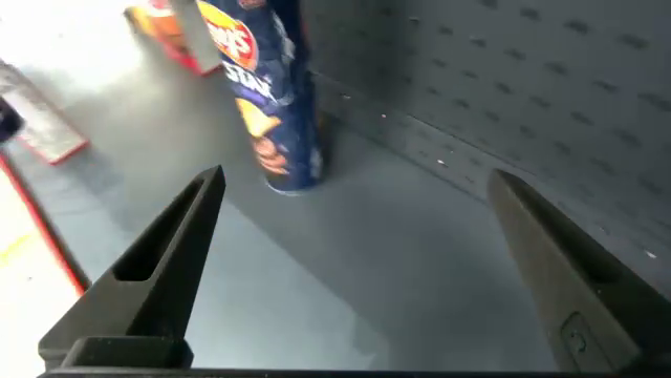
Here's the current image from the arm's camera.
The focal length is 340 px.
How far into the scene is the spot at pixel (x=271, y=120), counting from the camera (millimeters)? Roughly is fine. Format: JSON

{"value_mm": 274}

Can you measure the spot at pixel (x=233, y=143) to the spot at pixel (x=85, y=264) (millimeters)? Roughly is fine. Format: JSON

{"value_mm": 179}

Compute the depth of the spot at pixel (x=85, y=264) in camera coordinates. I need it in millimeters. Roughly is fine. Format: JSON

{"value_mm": 305}

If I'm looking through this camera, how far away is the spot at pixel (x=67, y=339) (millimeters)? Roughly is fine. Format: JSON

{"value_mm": 63}

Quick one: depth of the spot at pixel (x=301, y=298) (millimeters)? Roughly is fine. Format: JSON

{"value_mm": 275}

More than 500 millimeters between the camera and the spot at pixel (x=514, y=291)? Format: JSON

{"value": false}

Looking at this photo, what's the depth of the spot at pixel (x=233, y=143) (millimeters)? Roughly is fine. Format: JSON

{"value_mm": 383}

